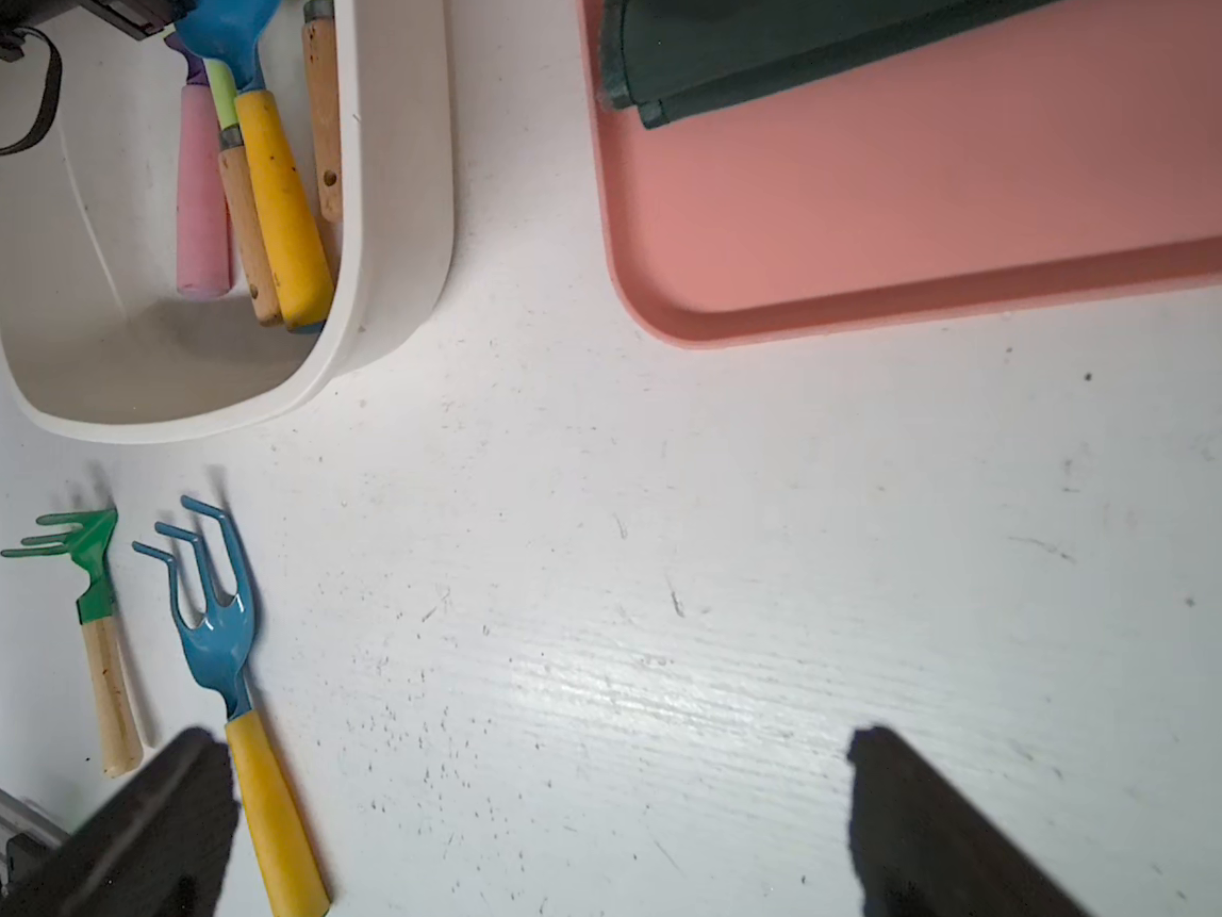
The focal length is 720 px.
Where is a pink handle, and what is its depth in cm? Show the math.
Location: (202, 203)
Edge pixels: (204, 86), (204, 300)
Span in pixels = 300 - 86 = 214 px
Real span ≈ 10.5 cm
Distance = focal length · real span / span in pixels = 720 · 10.5 / 214 = 35.3 cm
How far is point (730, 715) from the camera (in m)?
0.251
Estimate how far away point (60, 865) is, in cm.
7.0
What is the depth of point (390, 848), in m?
0.346
